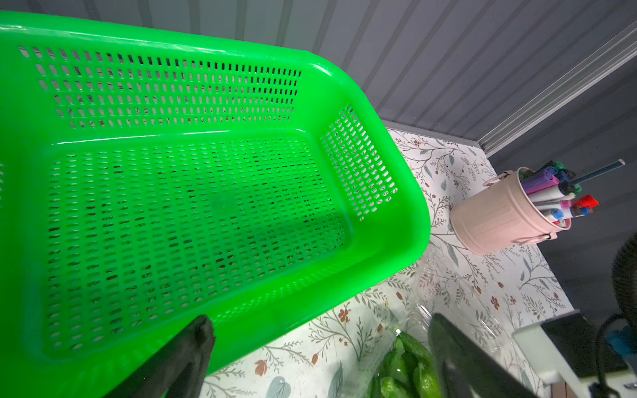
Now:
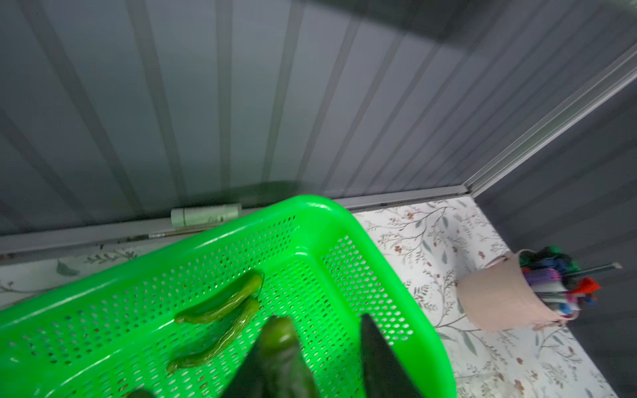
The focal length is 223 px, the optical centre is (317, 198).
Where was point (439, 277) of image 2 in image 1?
[435, 197]
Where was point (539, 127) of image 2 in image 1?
[570, 77]
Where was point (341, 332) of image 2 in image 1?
[328, 201]
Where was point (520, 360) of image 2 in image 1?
[500, 284]
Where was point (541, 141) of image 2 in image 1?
[569, 93]
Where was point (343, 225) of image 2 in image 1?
[346, 92]
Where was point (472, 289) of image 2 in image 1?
[465, 209]
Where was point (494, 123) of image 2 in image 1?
[521, 54]
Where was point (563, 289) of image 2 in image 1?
[560, 195]
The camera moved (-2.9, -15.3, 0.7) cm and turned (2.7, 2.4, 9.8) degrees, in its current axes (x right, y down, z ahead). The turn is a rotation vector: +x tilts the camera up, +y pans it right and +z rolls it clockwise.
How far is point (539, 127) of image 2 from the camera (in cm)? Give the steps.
In image 1: (570, 77)
Lens distortion: small, but non-square pixels can throw off triangulation
Depth: about 49.1 cm
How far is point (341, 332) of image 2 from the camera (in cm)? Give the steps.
In image 1: (328, 201)
Lens distortion: small, but non-square pixels can throw off triangulation
Depth: about 30.4 cm
